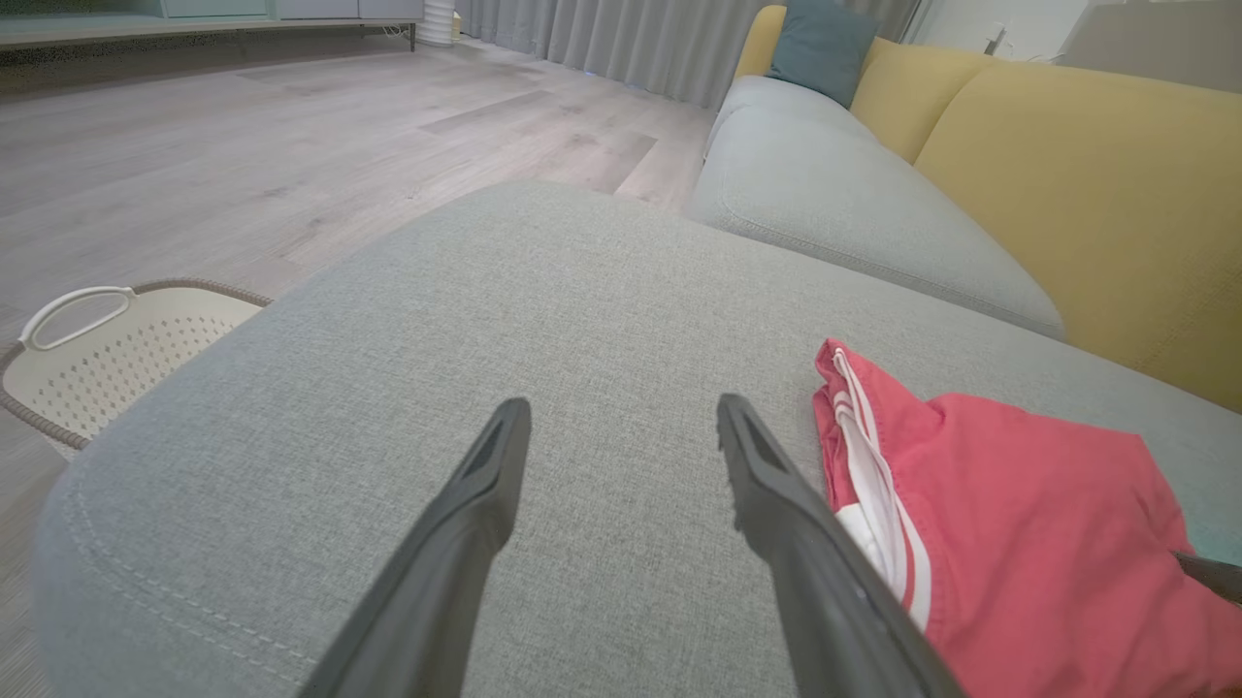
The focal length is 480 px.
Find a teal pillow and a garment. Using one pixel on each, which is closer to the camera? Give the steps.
Teal pillow: pixel (820, 48), depth ~ 227.8 cm
Garment: pixel (1020, 523), depth ~ 20.0 cm
Comparison: 20.0 < 227.8
Closer: garment
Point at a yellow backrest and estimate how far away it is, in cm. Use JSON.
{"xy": [1067, 193], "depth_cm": 78.6}
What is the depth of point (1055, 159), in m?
0.848
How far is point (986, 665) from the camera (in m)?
0.166
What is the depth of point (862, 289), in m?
0.427
